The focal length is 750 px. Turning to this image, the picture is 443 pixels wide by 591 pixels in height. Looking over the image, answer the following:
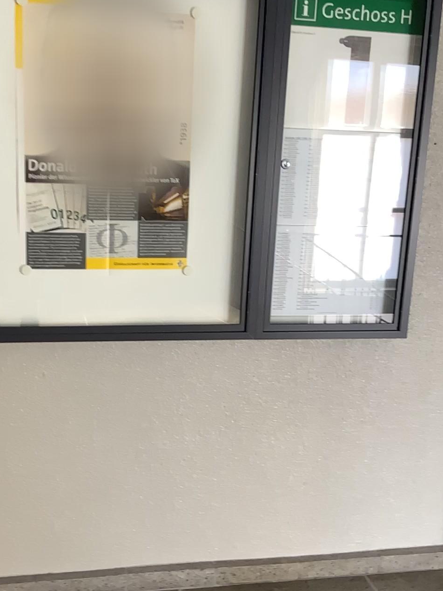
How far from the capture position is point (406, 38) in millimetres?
2400

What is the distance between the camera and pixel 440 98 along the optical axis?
8.10ft

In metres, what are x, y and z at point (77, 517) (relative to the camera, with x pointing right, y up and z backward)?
(-0.47, -0.73, -2.44)

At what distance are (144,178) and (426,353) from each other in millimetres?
1171

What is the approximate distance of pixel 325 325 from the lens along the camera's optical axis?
251 centimetres

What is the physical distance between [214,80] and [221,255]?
0.54 metres

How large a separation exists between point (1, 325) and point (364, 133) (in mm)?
1297

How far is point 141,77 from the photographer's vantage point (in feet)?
7.26

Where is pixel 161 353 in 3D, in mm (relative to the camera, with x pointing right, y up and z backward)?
(-193, -187, -2403)

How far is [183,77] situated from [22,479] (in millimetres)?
1355

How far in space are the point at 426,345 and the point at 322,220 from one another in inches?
23.9

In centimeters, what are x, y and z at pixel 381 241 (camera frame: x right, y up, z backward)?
(53, 18, -252)

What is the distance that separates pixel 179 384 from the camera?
8.02ft

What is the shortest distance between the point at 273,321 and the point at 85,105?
2.97 feet

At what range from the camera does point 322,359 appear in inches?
101

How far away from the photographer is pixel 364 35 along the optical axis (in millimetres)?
2364

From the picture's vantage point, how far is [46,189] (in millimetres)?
2200

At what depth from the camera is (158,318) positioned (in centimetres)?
238
